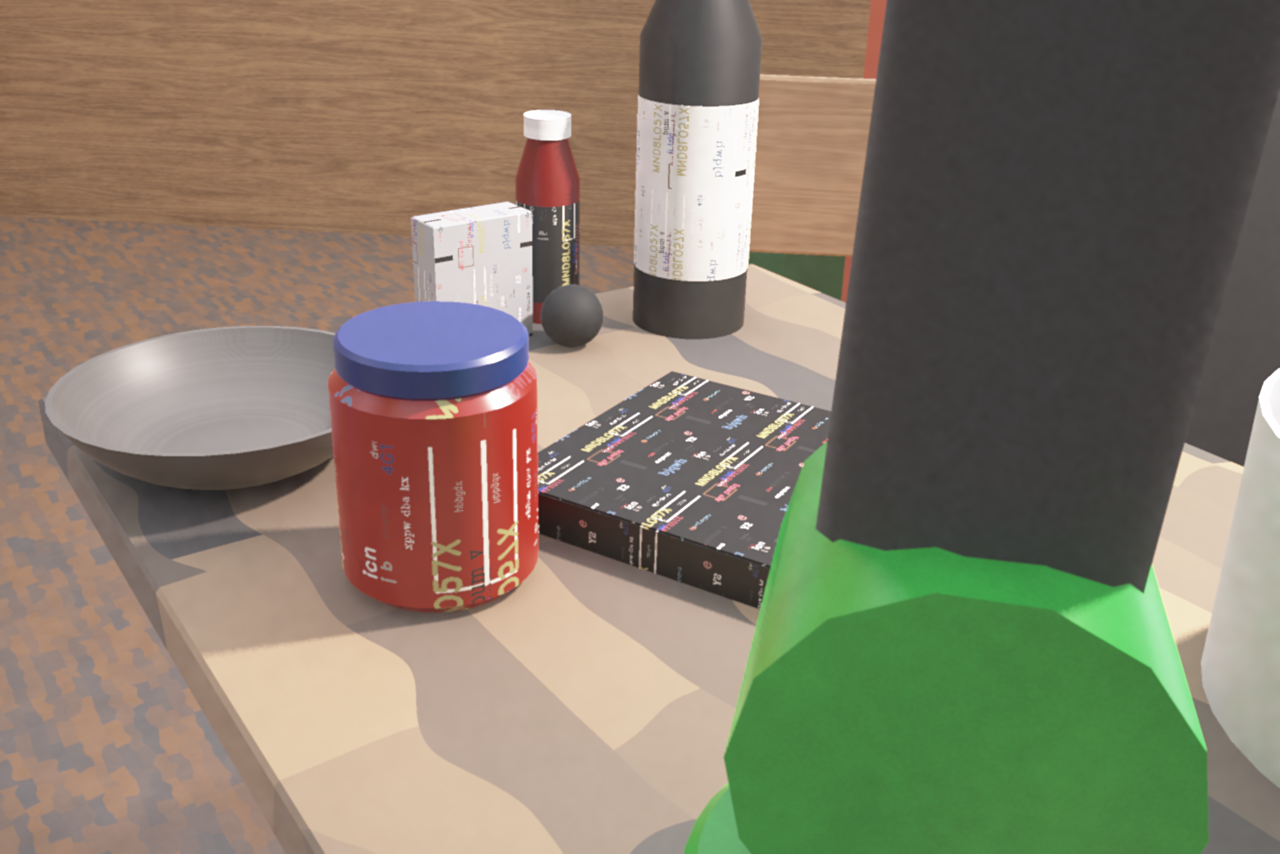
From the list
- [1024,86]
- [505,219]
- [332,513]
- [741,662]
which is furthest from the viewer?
[505,219]

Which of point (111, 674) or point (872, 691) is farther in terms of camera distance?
point (111, 674)

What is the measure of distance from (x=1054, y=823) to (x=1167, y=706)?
37 millimetres

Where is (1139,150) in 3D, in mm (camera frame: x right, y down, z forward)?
(88, -49, 222)

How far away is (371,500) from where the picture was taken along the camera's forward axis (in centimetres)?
49.9

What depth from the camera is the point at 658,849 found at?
40.1 centimetres

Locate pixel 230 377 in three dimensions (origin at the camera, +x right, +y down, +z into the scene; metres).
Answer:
(-0.228, -0.028, 0.699)

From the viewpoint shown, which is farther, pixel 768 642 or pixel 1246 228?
pixel 1246 228

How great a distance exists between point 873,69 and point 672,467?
2480mm

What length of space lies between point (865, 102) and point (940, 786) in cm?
181.2

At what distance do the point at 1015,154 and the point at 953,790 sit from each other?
0.13m

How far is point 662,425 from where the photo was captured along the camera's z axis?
645mm

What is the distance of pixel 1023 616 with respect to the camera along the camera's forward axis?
0.805ft

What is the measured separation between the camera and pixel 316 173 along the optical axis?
4050 millimetres

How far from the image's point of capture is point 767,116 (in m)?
1.98

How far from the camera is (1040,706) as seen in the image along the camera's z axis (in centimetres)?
25.3

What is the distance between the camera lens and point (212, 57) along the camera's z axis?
392.2 centimetres
